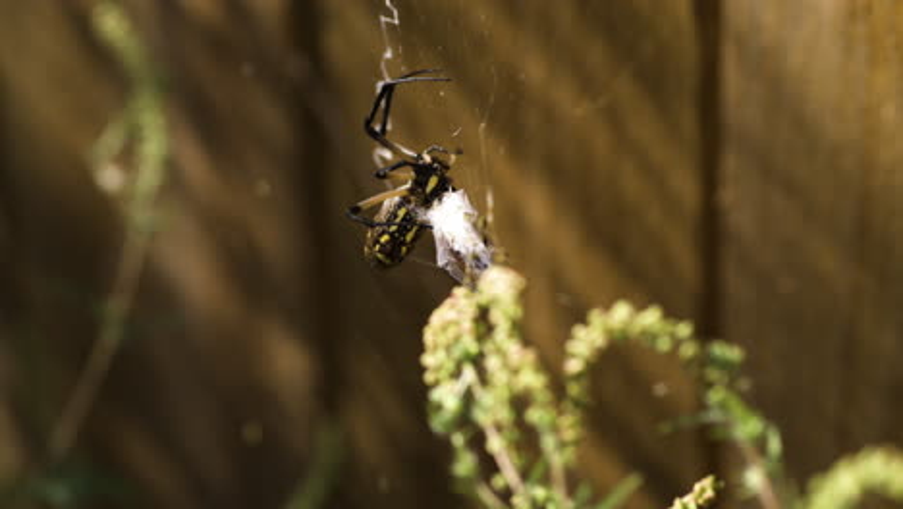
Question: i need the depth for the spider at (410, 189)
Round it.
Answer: Its depth is about 0.30 m.

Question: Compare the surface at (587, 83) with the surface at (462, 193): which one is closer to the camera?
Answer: The surface at (462, 193) is closer.

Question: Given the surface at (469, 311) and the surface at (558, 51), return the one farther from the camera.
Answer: The surface at (558, 51) sits farther back.

